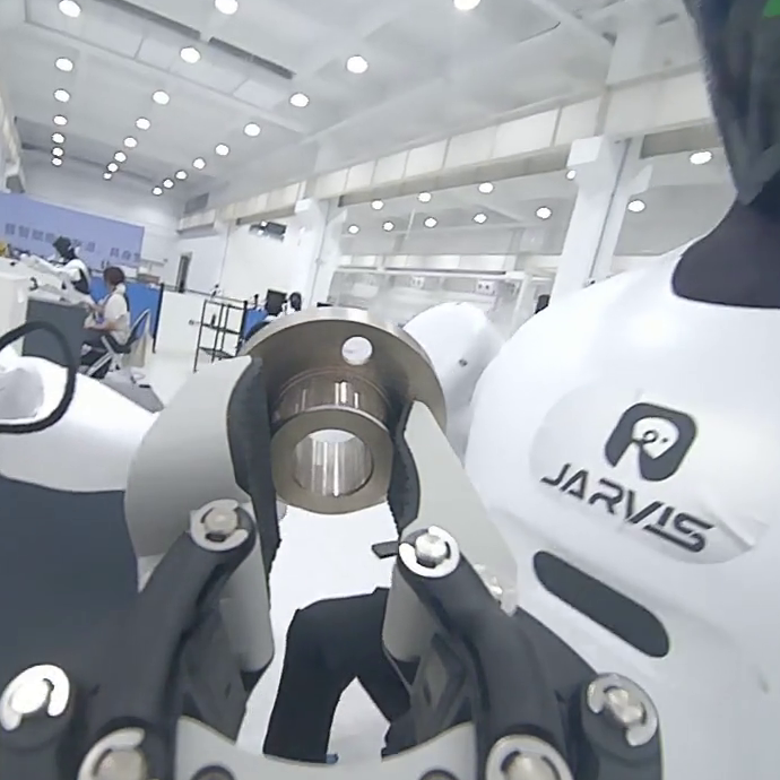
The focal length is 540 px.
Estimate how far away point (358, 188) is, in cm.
770.2
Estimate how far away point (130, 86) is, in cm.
691.6
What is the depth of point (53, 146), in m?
6.84
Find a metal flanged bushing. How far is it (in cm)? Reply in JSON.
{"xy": [340, 379], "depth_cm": 12.5}
